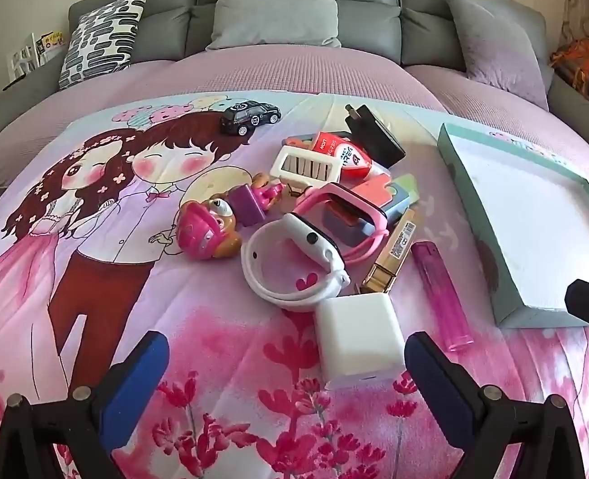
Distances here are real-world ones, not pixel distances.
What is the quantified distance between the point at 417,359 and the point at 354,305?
0.047 meters

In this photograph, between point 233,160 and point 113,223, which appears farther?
point 233,160

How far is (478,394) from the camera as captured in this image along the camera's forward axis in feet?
0.196

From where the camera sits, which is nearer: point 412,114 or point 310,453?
point 310,453

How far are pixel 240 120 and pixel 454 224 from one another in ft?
0.765

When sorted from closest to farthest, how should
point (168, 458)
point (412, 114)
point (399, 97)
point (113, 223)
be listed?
point (168, 458), point (113, 223), point (412, 114), point (399, 97)

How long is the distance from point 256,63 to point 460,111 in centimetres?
45.5

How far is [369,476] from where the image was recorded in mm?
92

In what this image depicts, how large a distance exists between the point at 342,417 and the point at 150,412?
3.90 inches

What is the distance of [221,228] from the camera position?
0.168 metres

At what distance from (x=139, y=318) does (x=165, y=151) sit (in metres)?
0.190

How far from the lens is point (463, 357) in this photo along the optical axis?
132mm

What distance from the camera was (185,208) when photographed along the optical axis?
16.1cm

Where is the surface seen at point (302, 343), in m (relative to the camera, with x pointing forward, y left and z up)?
(0.142, -0.005, -0.056)

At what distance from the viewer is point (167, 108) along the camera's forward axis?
1.141 ft

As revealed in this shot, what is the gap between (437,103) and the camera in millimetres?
472

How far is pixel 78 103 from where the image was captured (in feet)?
1.782

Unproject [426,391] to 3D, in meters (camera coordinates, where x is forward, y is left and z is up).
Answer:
(0.082, -0.049, -0.054)

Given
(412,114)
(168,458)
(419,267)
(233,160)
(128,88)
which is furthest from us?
(128,88)

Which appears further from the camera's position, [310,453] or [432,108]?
[432,108]

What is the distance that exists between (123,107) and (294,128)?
1.101 ft

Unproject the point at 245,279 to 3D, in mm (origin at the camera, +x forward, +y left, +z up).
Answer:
(152, 27, -22)

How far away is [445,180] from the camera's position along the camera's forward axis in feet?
0.803
